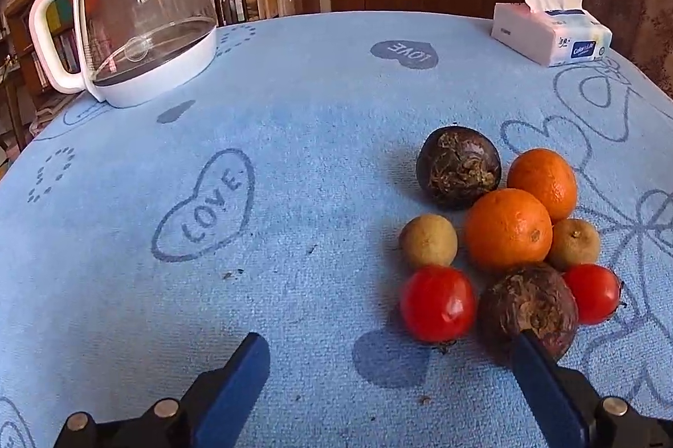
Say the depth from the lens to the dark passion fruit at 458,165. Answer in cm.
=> The depth is 15.9 cm.
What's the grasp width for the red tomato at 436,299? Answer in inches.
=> It's about 1.1 in across.
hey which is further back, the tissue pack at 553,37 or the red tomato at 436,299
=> The tissue pack is farther.
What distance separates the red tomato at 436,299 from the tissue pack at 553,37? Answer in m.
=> It's about 0.310 m.
